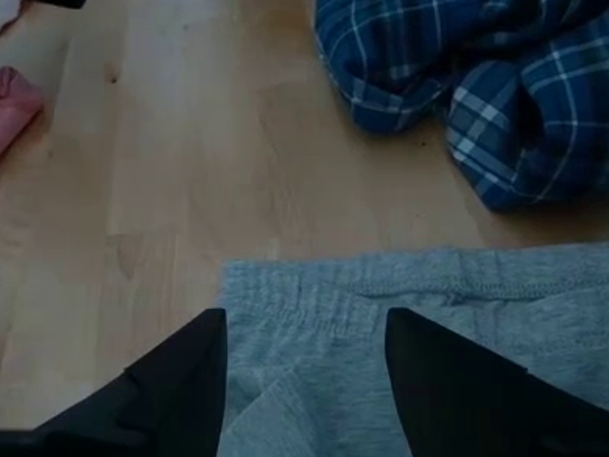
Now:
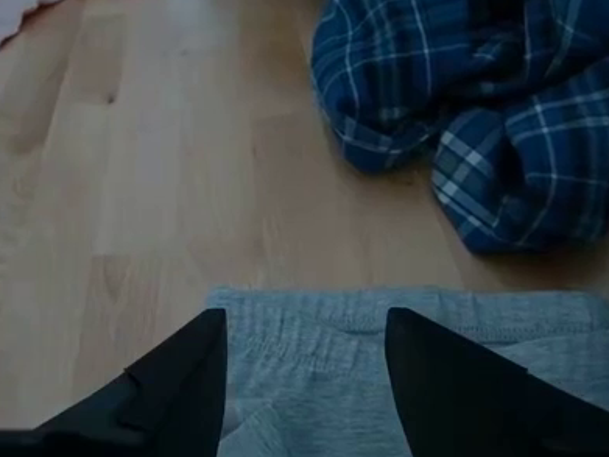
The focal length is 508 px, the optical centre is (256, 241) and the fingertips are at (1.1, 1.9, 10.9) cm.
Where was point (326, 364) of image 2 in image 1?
[346, 329]
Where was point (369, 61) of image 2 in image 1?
[376, 18]
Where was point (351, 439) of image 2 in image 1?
[375, 402]
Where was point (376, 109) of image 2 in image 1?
[385, 68]
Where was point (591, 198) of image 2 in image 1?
out of view
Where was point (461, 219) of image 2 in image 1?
[478, 176]
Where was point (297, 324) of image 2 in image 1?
[315, 290]
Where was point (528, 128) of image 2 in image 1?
[546, 76]
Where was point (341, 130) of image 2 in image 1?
[350, 92]
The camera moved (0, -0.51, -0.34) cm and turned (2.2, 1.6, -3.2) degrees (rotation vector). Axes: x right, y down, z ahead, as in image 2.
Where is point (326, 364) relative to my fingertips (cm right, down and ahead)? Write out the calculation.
Match in image 1: (346, 329)
Lens distortion: small
Corrected for the turn = (346, 329) rotated by (-2.2, -1.6, 3.2) degrees = (326, 353)
Shift in y = 353 - 364 = -11 px
Pixels from centre = 353 - 241 = 112 px
Depth = (focal length * move down - pixels from centre * move ahead) / shift = (508 * (-0.51) - 112 * (-0.34)) / (-11) = (-259.08 - (-38.08)) / (-11) = -221 / (-11) = 20.1 cm
Right of the camera = (x - centre x) * depth / focal length = (326 - 256) * 20.1 / 508 = 2.8 cm
Down from the camera = (y - centre y) * depth / focal length = (364 - 241) * 20.1 / 508 = 4.9 cm
Offset = (right, down, depth) - fingertips = (2.8, 4.9, 20.1) - (1.1, 1.9, 10.9) = (1.7, 3.0, 9.2) cm
Between the fingers? no
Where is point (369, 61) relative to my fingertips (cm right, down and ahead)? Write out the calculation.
Match in image 1: (376, 18)
Lens distortion: small, but the shift is too small to rely on once the turn is undone
Estimated depth ≈ 24.6 cm
Right of the camera = (x - centre x) * depth / focal length = (369 - 256) * 24.6 / 508 = 5.5 cm
Down from the camera = (y - centre y) * depth / focal length = (61 - 241) * 24.6 / 508 = -8.7 cm
Offset = (right, down, depth) - fingertips = (5.5, -8.7, 24.6) - (1.1, 1.9, 10.9) = (4.4, -10.6, 13.7) cm
Between the fingers? no
